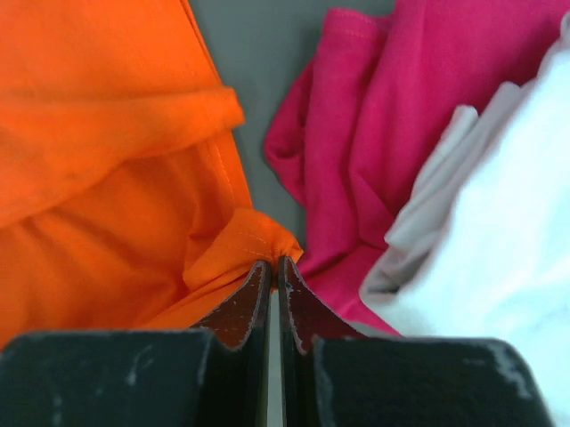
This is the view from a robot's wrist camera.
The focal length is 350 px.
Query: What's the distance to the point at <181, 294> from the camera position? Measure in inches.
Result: 8.0
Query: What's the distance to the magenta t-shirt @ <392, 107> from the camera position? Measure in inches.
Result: 6.6
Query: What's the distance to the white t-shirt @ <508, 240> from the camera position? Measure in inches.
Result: 5.6
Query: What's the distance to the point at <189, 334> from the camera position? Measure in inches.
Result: 1.3
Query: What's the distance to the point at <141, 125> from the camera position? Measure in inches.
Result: 7.4
